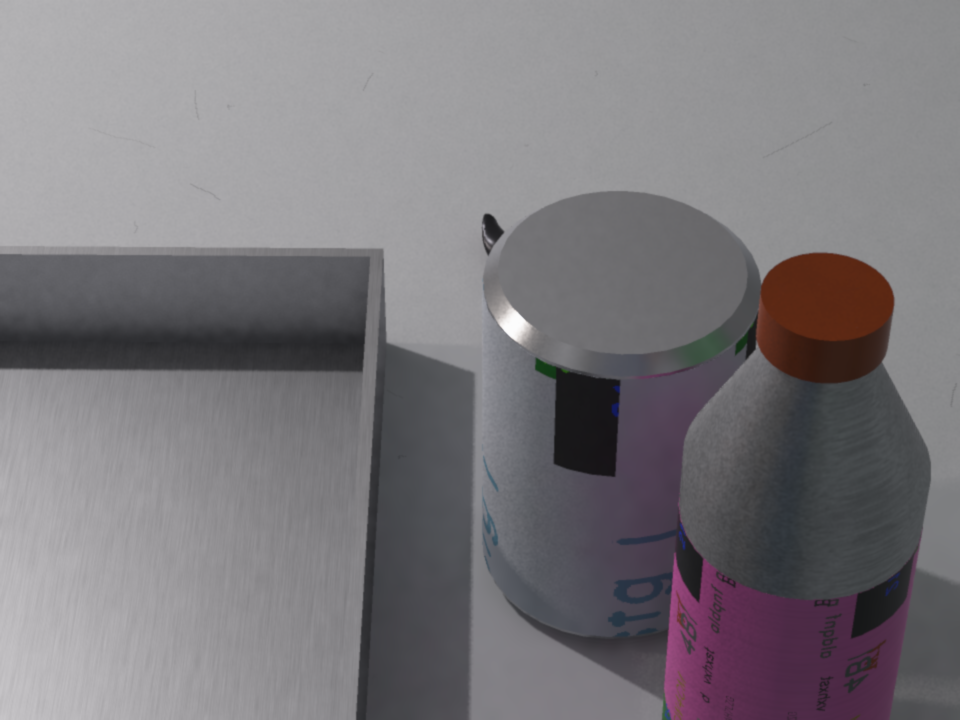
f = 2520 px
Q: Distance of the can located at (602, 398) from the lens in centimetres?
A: 64.7
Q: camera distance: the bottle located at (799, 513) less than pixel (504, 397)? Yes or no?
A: Yes.
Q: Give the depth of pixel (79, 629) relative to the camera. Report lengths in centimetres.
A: 71.5
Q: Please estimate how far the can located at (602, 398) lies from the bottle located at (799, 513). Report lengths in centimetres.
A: 8.6
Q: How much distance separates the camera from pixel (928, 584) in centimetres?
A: 73.1
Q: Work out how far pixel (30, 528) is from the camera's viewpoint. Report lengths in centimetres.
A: 74.3
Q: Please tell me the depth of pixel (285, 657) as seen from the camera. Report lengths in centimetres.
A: 70.7
